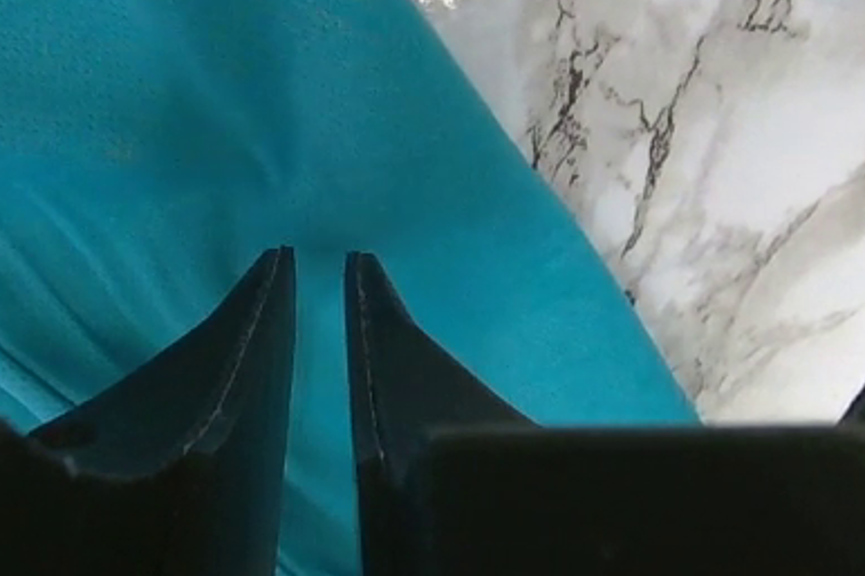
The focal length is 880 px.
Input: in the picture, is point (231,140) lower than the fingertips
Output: No.
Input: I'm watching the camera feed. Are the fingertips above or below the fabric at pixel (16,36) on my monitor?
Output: Below.
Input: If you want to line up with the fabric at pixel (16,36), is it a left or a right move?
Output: Left.
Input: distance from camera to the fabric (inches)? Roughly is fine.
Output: 5 inches.
